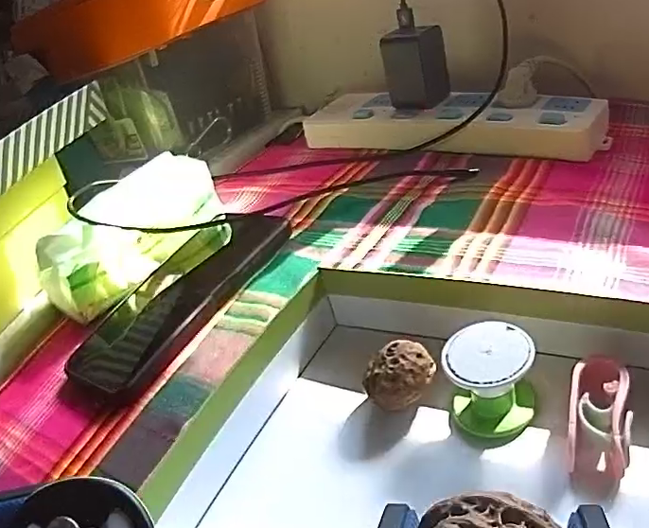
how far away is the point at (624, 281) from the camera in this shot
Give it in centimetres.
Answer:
approx. 26.1 centimetres
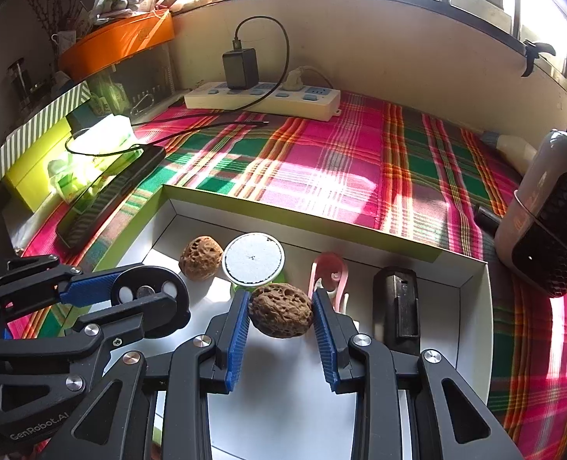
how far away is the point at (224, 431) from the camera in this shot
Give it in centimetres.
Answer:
approx. 9.3 centimetres
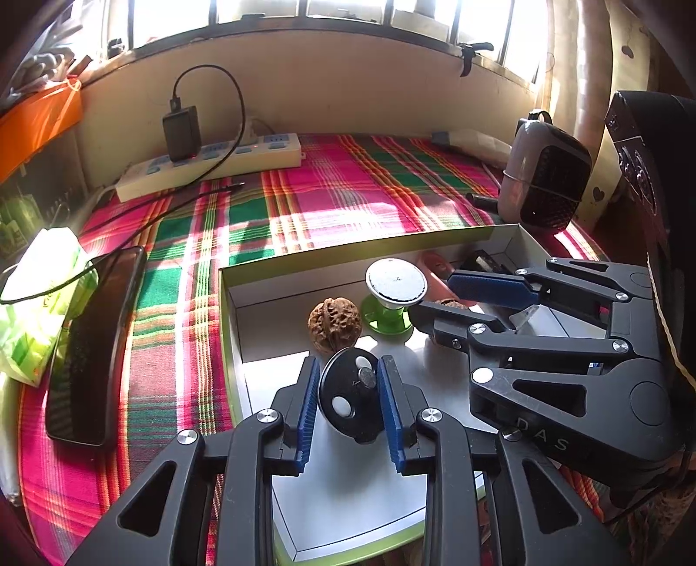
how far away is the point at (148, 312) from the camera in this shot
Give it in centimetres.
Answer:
approx. 14.9 centimetres
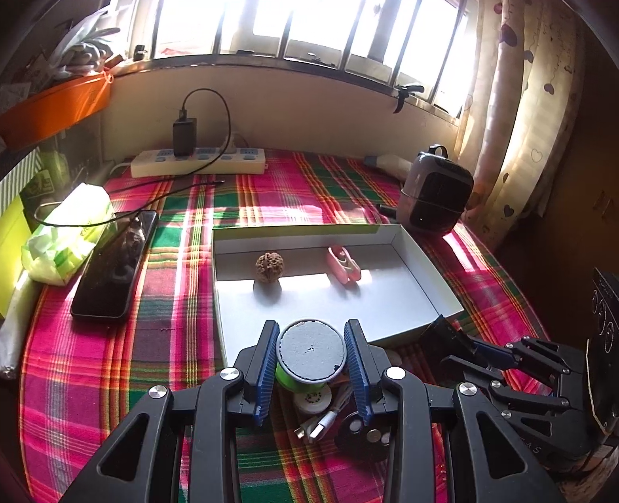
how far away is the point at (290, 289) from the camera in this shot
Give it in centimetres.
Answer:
approx. 24.0 centimetres
